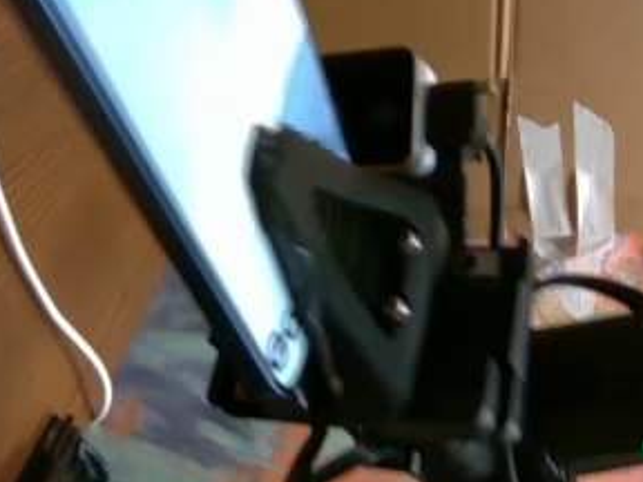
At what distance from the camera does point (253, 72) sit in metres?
0.16

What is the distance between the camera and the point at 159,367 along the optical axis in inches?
48.04

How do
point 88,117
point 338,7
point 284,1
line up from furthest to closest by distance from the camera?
point 338,7, point 284,1, point 88,117

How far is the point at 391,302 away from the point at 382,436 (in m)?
0.04

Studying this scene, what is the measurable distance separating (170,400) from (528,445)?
104.8 centimetres

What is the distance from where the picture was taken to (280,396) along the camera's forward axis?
0.611 ft

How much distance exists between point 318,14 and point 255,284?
76.1 centimetres

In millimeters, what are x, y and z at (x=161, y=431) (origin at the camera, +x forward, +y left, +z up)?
(1294, 282, -341)

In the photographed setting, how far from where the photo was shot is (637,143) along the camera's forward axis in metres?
0.92

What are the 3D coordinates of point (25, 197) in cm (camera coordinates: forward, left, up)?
(65.5, 25.4, 3.6)

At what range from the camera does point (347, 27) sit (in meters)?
0.88

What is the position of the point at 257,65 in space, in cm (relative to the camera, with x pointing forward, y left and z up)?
(16.5, 1.4, 3.8)

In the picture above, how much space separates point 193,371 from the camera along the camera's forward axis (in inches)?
47.93

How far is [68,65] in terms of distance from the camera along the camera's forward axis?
11.6cm

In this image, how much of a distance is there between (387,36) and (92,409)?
0.53 metres

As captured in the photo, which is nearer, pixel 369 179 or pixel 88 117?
pixel 88 117

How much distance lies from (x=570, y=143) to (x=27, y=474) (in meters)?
0.72

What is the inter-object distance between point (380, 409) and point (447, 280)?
5.4 cm

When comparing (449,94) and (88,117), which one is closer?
(88,117)

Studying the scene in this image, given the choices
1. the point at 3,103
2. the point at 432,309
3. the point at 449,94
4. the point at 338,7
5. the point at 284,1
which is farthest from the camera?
the point at 338,7

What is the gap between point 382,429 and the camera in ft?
0.68

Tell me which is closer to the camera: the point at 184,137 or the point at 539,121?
the point at 184,137

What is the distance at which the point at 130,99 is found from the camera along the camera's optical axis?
124 mm
